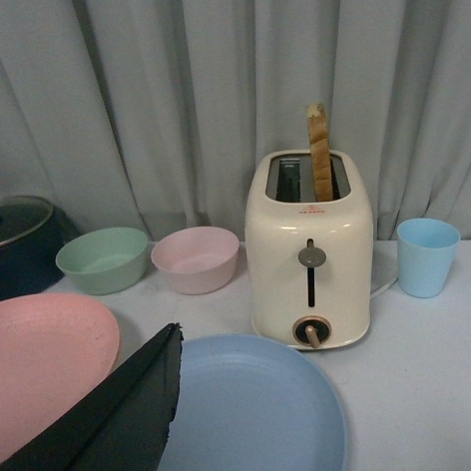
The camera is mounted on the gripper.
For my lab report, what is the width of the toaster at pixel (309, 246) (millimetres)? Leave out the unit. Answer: 120
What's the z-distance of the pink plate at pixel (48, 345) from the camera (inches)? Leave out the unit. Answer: 17.1
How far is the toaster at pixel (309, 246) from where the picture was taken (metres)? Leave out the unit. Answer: 0.344
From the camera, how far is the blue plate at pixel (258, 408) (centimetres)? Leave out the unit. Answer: 36.6
